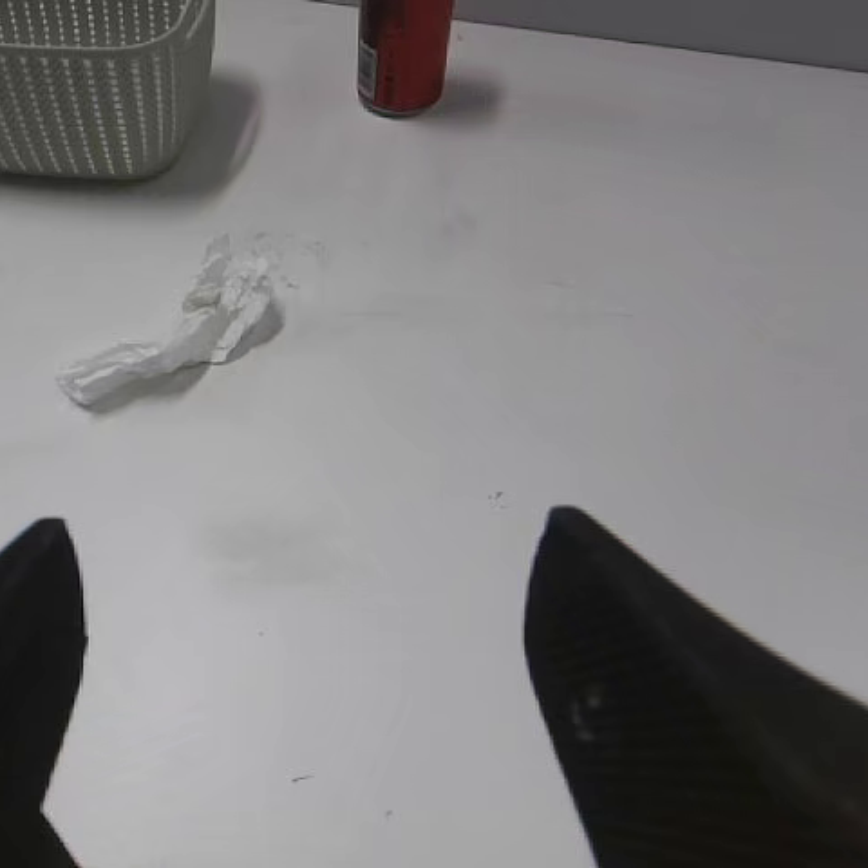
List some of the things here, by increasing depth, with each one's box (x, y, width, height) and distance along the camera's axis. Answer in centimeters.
crumpled white tissue: [58, 235, 219, 172]; 44.1 cm
red can: [358, 0, 96, 116]; 53.0 cm

